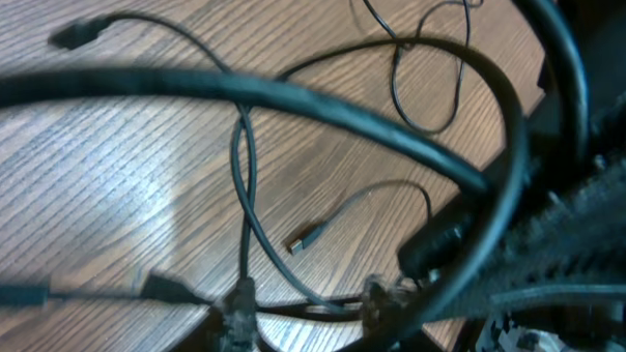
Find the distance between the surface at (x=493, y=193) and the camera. The surface at (x=493, y=193) sits about 0.071 m away.
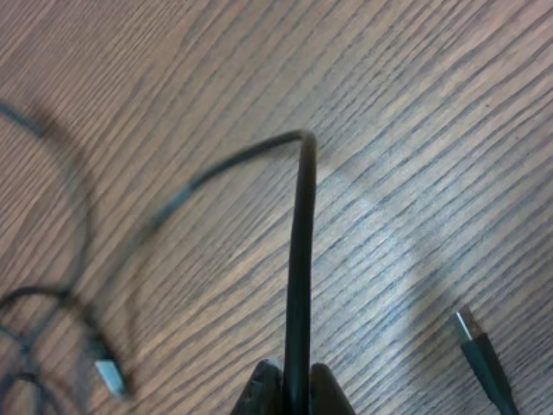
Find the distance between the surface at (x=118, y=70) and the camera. The surface at (x=118, y=70) sits about 0.281 m away.
